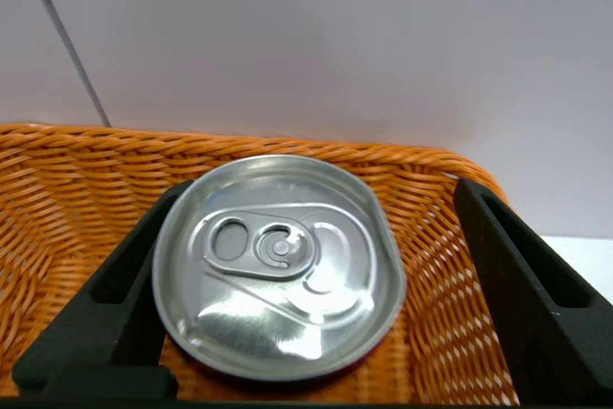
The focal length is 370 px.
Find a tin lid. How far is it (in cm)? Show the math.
Pixel: (280, 277)
Opposite edges: (155, 299), (393, 239)
Span in pixels = √((393 - 155)² + (299 - 239)²) = 245 px
Physical span ≈ 5.3 cm
Distance = focal length × physical span / span in pixels = 370 × 5.3 / 245 = 8.0 cm
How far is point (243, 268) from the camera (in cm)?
7.9
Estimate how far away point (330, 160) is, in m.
0.195
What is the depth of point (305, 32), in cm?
15.1
